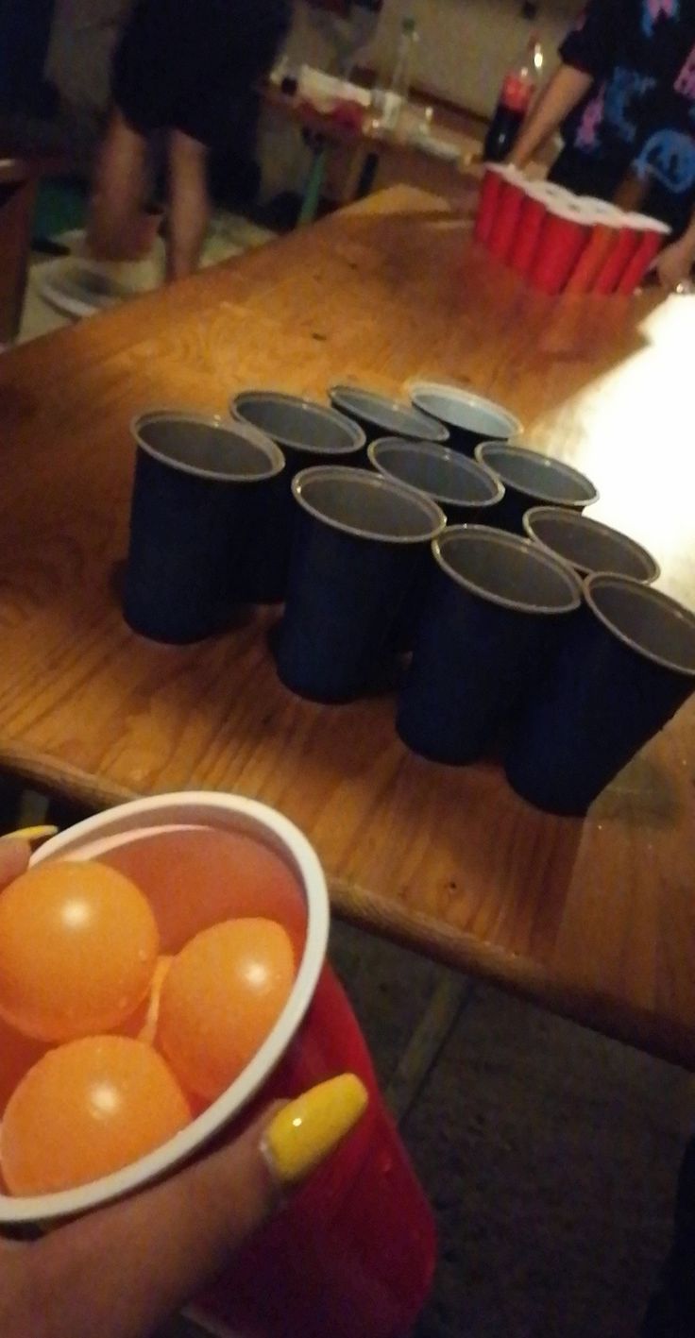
| est. length of the red solo cup at 559,246 | 0.1 m |
| estimated depth of the red solo cup at 559,246 | 1.8 m |
| line length the soda bottle at 513,102 to the red solo cup at 559,246 | 1.2 m |
